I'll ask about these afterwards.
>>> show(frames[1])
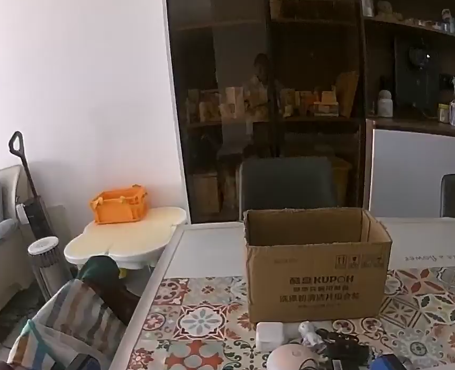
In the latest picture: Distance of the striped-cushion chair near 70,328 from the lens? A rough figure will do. Its depth is about 50 centimeters.
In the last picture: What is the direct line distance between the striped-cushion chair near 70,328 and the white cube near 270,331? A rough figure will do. Just about 36 centimeters.
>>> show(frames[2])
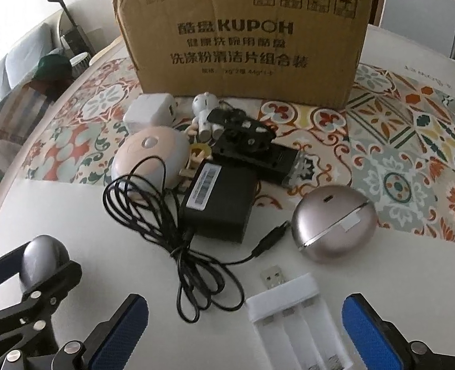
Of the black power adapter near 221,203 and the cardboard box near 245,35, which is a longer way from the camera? The more distant is the cardboard box.
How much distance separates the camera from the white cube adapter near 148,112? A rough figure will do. It's roughly 22 centimeters from the lens.
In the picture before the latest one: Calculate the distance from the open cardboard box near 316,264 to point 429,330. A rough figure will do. 25 centimeters or so.
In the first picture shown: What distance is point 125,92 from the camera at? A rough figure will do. Close to 178 centimeters.
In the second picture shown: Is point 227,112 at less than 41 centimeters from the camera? Yes
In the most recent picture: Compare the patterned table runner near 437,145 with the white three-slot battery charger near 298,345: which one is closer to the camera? The white three-slot battery charger is in front.
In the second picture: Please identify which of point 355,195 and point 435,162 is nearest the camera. It's point 355,195.
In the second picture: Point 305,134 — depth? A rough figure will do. Around 22 centimeters.
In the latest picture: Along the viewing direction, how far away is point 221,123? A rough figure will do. The depth is 17 centimeters.
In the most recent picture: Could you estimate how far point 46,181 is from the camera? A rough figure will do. Somewhere near 23 centimeters.
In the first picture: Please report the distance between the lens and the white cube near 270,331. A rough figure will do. Maybe 45 centimeters.
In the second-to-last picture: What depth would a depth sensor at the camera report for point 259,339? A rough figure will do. It's 44 centimeters away.
